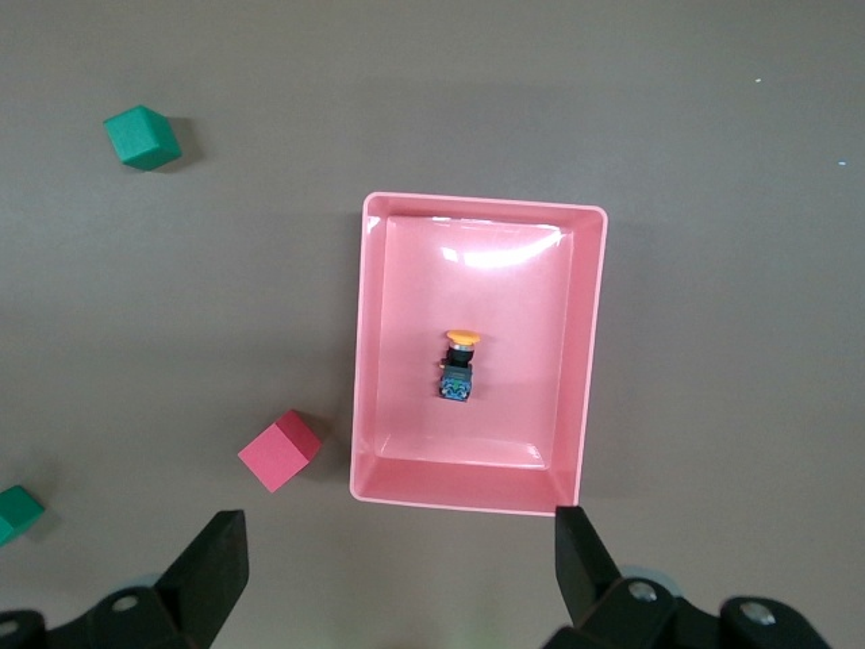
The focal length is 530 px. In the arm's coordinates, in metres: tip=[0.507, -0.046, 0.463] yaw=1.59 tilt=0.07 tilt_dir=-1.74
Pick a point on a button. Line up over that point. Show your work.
Button: at (460, 367)
Where the gripper would land: (448, 336)
Gap right in the image ≈ 0.014 m
Gap up in the image ≈ -0.032 m
Image right, in the arm's axes = (cos(yaw), sin(yaw)) = (cos(1.59), sin(1.59)) = (-0.019, 1.000)
Image up, in the arm's axes = (-sin(yaw), cos(yaw)) = (-1.000, -0.019)
Move = gap right * image right + gap up * image up = 0.014 * (-0.019, 1.000) + (-0.032) * (-1.000, -0.019) = (0.032, 0.015) m
Target = tip + move = (0.507, -0.046) + (0.032, 0.015) = (0.539, -0.031) m
Distance to move = sqrt(0.032^2 + 0.015^2) = 0.035 m
Lined up before moving (within 0.02 m)? 0.035 >= 0.02, so no
